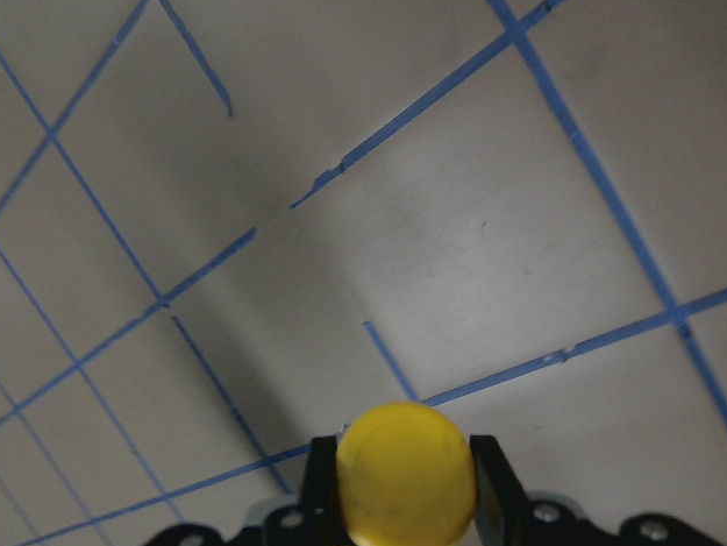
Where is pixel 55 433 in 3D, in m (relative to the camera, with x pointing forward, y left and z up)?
(0.648, 0.371, -0.193)

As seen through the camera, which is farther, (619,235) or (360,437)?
(619,235)

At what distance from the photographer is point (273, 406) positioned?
0.53 meters

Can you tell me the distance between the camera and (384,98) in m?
0.42

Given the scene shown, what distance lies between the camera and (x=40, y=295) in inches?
23.66

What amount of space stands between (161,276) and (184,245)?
46mm

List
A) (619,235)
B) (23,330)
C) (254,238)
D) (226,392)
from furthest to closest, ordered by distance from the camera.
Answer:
(23,330) → (226,392) → (254,238) → (619,235)

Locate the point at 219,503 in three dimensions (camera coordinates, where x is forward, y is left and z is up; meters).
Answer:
(0.581, 0.155, -0.248)

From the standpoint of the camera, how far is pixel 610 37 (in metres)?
0.36

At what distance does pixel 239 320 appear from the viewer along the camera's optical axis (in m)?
0.52

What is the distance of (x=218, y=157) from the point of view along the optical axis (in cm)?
48.0

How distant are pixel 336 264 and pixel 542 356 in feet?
0.60

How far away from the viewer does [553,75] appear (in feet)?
1.23

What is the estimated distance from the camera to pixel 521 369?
0.43m

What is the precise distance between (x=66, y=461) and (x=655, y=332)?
25.76 inches

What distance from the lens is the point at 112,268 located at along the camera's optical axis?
1.819 ft

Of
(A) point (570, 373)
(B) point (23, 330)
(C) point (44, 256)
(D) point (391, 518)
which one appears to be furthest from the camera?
(B) point (23, 330)

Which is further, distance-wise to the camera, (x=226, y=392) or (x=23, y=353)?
(x=23, y=353)

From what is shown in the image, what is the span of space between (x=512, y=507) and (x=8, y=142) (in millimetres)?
629

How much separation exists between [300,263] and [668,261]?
0.29 meters

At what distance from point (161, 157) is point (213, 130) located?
0.06 m

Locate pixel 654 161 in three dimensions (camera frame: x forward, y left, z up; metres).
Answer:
(0.365, -0.196, 0.075)

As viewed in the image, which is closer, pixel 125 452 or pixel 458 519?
pixel 458 519
